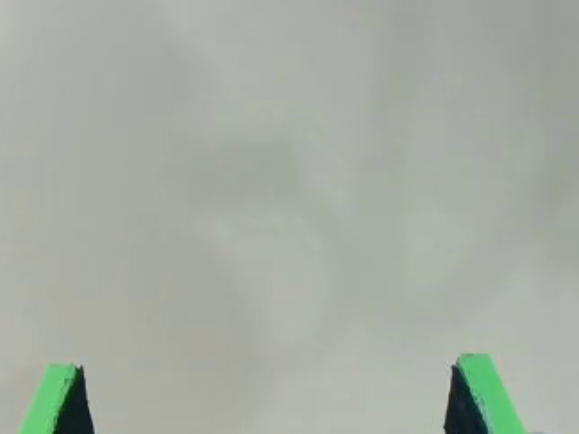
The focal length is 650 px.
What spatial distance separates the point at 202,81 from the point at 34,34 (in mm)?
84

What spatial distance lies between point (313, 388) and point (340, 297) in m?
0.046

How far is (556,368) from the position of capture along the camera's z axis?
312 millimetres

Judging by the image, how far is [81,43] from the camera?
28.4cm

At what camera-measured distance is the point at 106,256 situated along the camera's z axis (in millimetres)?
289

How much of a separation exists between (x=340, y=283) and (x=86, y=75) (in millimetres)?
152

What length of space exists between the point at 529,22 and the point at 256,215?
0.551 feet

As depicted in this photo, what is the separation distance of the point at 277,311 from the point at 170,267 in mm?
53

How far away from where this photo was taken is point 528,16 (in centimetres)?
30.3

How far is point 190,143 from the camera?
0.291 metres

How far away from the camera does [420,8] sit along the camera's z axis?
0.297 metres

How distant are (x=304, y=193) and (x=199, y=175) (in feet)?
0.160

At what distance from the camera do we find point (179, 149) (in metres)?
0.290

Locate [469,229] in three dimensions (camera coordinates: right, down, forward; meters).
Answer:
(0.086, 0.006, 0.304)

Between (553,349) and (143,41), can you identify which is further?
(553,349)

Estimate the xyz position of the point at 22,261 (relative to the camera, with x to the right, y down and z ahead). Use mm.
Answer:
(-125, 22, 286)

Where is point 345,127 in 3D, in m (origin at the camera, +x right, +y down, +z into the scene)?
(0.026, -0.041, 0.297)

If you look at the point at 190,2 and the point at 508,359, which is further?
the point at 508,359

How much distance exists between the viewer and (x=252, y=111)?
0.960 ft

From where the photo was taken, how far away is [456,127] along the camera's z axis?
0.989 ft
